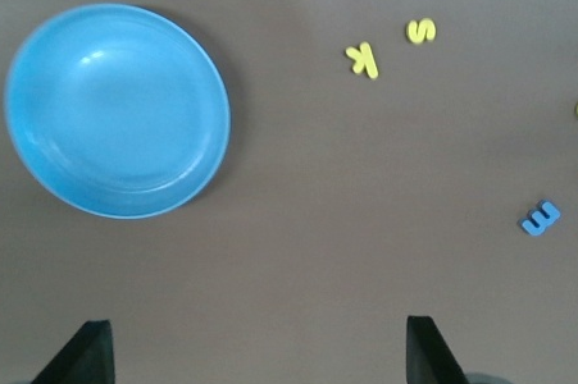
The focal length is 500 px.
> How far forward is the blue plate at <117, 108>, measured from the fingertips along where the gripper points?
302mm
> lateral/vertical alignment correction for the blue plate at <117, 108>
154mm left, 66mm up
